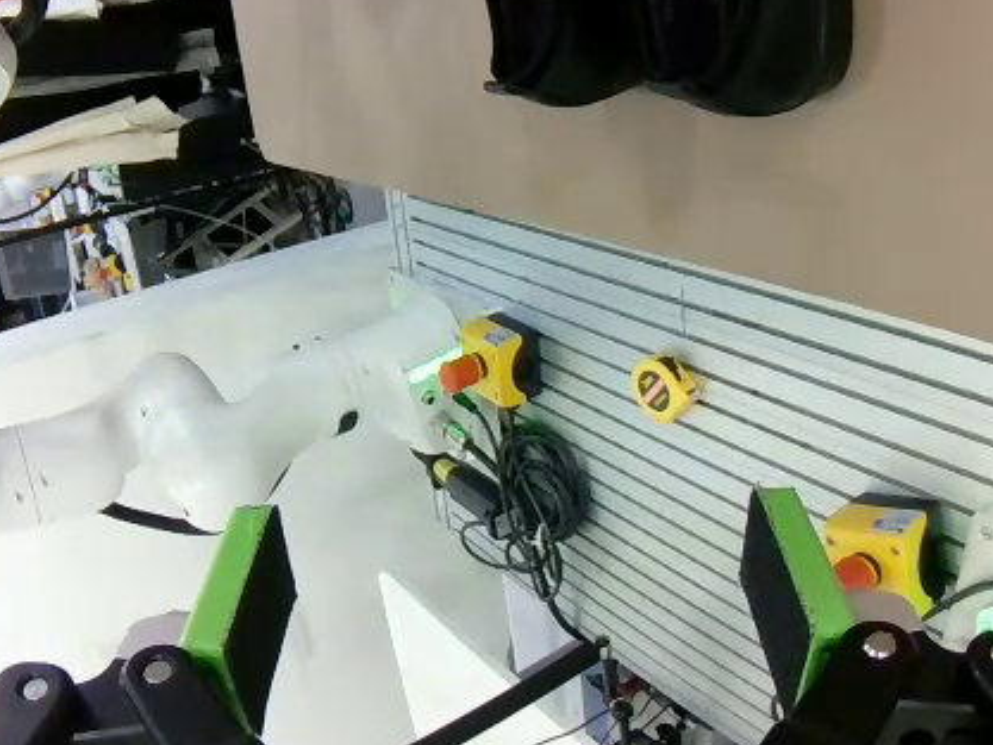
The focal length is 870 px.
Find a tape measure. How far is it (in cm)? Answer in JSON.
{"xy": [663, 384], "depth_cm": 75.9}
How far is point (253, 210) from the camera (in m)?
3.46
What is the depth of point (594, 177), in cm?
57.4
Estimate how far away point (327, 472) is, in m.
2.07
